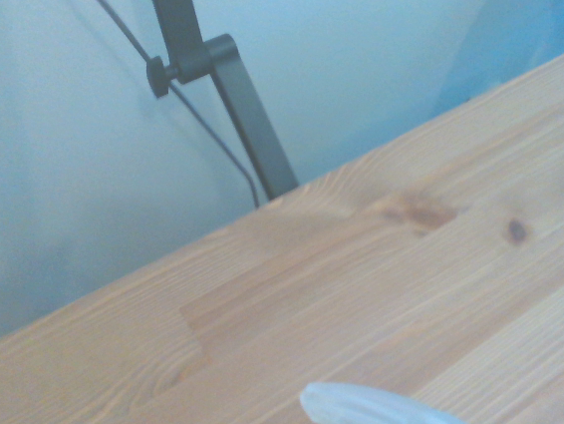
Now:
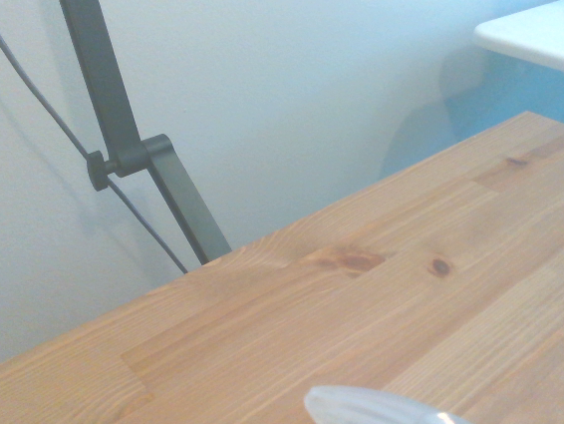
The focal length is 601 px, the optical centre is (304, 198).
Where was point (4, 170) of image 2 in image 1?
[64, 56]
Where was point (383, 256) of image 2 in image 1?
[454, 211]
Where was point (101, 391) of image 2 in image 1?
[161, 348]
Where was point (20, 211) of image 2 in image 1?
[83, 96]
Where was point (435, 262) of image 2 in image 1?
[512, 224]
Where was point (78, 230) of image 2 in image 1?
[141, 114]
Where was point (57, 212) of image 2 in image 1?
[119, 97]
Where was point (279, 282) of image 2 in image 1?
[341, 235]
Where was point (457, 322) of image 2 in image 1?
[526, 304]
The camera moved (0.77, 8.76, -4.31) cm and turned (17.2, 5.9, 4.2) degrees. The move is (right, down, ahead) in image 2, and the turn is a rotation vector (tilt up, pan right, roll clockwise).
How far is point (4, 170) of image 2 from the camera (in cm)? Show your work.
Same point in image 1: (64, 56)
Lens distortion: small
Without the rotation = (64, 56) rotated by (-17.2, -5.9, -4.2) degrees = (-9, 257)
Shift in y = 257 − 170 = 87 px
Pixels from centre = 257 − 198 = 59 px
Depth = (focal length × move down − pixels from centre × move ahead) ÷ shift = (601 × 8.76 − 59 × (-4.31)) ÷ 87 = (5264.76 − (-254.29)) ÷ 87 = 5519.05 ÷ 87 = 63.4 cm
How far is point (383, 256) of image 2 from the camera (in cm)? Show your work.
Same point in image 1: (454, 211)
Lens distortion: small
Without the rotation = (454, 211) rotated by (-17.2, -5.9, -4.2) degrees = (402, 387)
Shift in y = 387 − 256 = 131 px
Pixels from centre = 387 − 198 = 189 px
Depth = (focal length × move down − pixels from centre × move ahead) ÷ shift = (601 × 8.76 − 189 × (-4.31)) ÷ 131 = (5264.76 − (-814.59)) ÷ 131 = 6079.35 ÷ 131 = 46.4 cm
